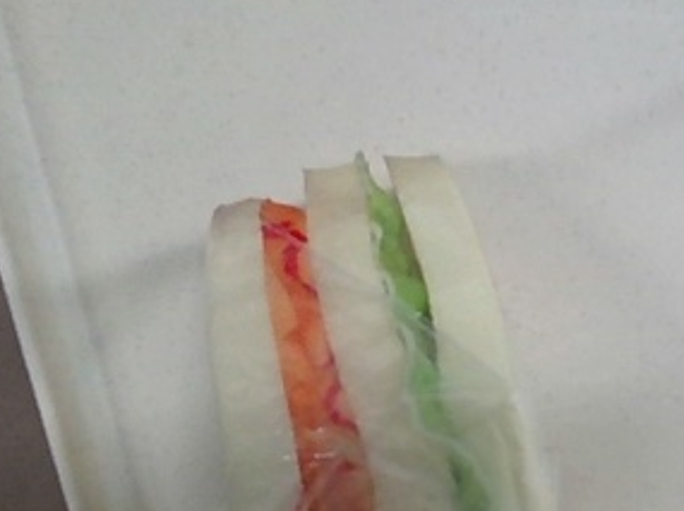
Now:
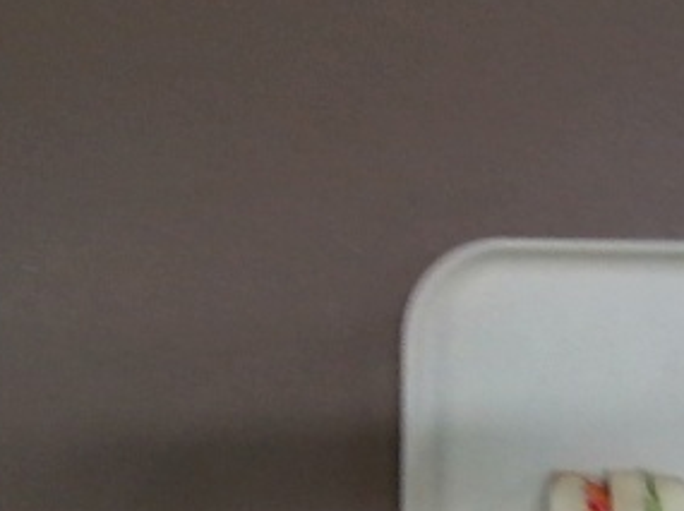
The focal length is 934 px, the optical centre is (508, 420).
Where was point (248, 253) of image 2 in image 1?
out of view
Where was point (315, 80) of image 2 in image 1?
out of view
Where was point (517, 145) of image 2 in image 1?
out of view
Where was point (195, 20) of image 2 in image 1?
out of view
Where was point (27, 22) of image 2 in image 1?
out of view
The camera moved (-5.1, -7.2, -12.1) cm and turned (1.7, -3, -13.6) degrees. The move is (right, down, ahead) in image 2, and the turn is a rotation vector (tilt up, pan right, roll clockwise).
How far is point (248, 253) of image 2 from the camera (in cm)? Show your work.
Match in image 1: out of view, so can't triangulate
Estimated depth ≈ 33.1 cm
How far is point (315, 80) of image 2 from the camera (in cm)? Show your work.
Match in image 1: out of view, so can't triangulate
Estimated depth ≈ 32.2 cm
